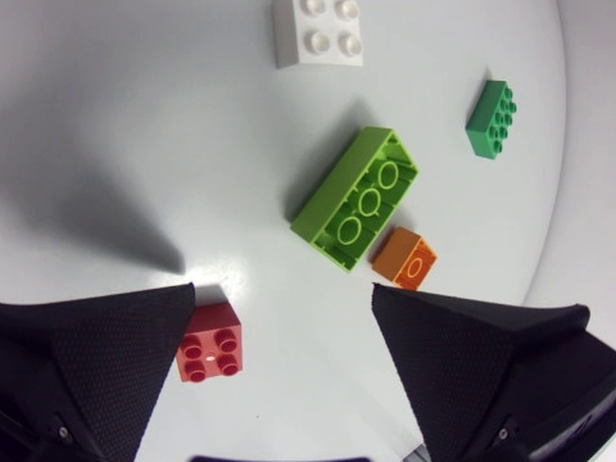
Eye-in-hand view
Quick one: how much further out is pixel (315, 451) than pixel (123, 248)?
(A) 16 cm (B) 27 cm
A
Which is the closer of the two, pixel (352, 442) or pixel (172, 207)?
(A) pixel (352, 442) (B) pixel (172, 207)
B
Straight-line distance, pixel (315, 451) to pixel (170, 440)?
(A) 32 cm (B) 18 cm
B
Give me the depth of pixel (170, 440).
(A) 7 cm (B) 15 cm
B
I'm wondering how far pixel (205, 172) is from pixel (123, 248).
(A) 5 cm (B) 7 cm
A
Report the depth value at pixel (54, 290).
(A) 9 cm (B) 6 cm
A
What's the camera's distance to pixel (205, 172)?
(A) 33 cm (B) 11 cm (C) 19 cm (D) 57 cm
B
